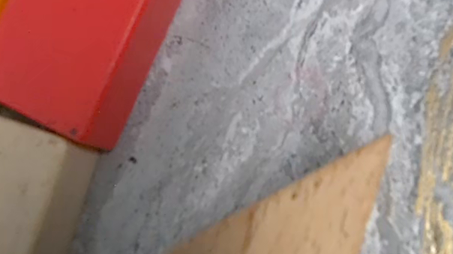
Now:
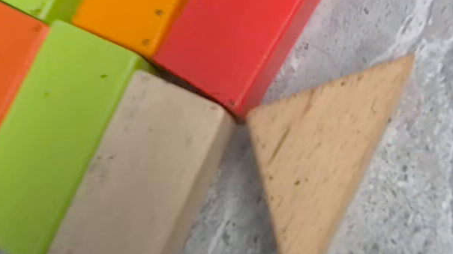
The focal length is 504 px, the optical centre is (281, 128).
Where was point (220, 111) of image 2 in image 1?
[62, 144]
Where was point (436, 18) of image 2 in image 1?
out of view
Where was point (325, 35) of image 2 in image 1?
[201, 23]
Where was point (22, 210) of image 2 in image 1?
out of view
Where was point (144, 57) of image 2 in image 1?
out of view
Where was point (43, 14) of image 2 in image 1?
out of view
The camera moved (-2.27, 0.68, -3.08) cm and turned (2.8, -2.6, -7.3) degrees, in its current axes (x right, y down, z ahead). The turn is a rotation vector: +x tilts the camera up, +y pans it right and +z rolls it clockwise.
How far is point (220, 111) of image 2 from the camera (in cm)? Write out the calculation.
Same point in image 1: (62, 144)
Lens distortion: small
With the camera's turn undone = (62, 144) rotated by (-2.8, 2.6, 7.3) degrees = (87, 142)
Disparity in x = 87 - 220 = -133 px
Pixels from centre = 87 - 281 = -194 px
Depth = (focal length · move right - pixels from centre · move ahead) / disparity = (504 · (-2.27) - (-194) · (-3.08)) / (-133) = (-1144.08 - 597.52) / (-133) = -1741.6 / (-133) = 13.1 cm
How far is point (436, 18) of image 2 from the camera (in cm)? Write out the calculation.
Same point in image 1: out of view, so can't triangulate
Estimated depth ≈ 14.0 cm
